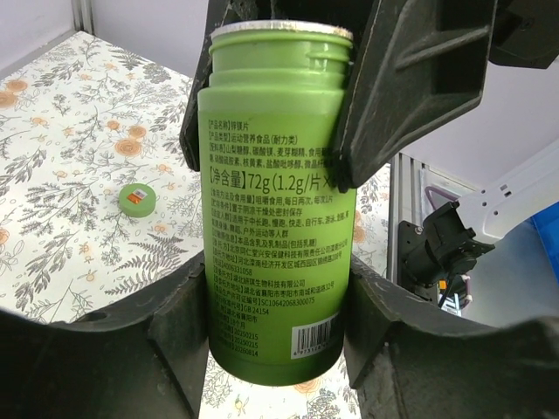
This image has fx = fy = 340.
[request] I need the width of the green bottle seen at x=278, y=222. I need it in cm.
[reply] 4.6 cm
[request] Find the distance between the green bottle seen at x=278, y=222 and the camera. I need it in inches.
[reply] 3.6 in
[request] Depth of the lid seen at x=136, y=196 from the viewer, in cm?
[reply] 48.0 cm
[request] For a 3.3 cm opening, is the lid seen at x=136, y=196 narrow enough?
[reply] no
